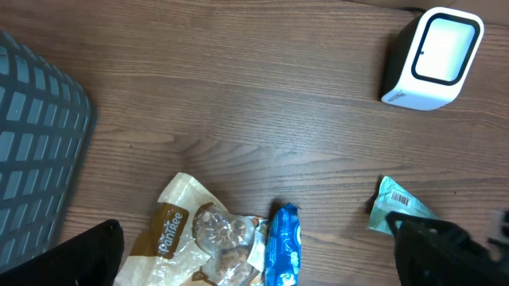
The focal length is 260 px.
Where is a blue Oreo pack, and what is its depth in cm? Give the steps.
Location: (283, 245)
Edge pixels: (267, 244), (300, 245)
Span in pixels = √((300 - 267)² + (245 - 244)²) = 33 px
Real span ≈ 4.4 cm
Depth = focal length × real span / span in pixels = 260 × 4.4 / 33 = 34.7 cm
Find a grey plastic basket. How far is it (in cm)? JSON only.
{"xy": [46, 108], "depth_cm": 26.8}
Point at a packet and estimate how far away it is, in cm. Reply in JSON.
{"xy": [199, 249], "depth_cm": 34.9}
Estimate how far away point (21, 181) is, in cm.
25.9
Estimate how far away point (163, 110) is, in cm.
39.5
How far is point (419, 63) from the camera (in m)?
0.343
